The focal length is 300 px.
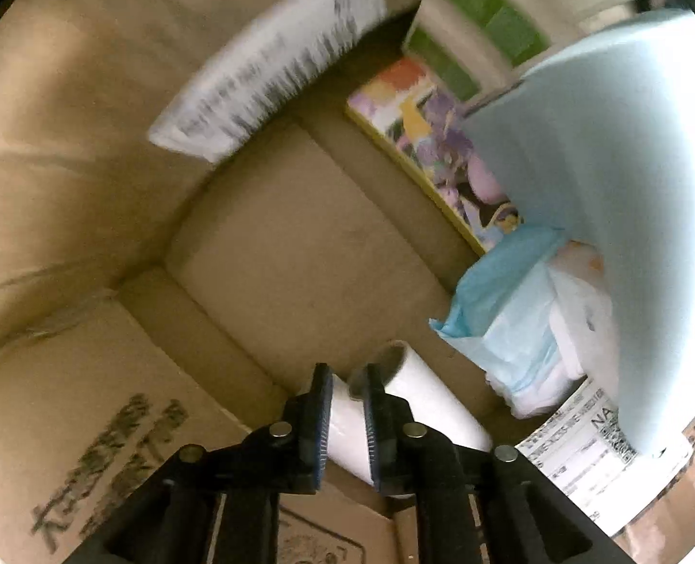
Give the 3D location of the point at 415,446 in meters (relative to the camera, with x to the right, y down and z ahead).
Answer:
(0.016, 0.039, 0.062)

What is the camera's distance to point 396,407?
3.19 inches

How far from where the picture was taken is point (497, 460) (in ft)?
0.183

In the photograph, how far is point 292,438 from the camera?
0.067 m

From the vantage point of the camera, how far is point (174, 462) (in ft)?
0.180

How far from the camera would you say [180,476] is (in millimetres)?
50

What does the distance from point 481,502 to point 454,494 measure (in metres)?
0.017

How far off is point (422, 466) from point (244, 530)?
40 mm

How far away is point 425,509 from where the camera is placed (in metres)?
0.043

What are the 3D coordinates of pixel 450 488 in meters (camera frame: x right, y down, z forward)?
(0.021, 0.041, 0.046)

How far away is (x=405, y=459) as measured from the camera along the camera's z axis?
6.3 cm

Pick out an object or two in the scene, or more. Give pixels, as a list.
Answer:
- cardboard box (92, 146)
- white roll (429, 401)
- shipping label (270, 74)
- blue-and-white soft pack (511, 324)
- colourful card (434, 136)

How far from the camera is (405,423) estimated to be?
73 millimetres
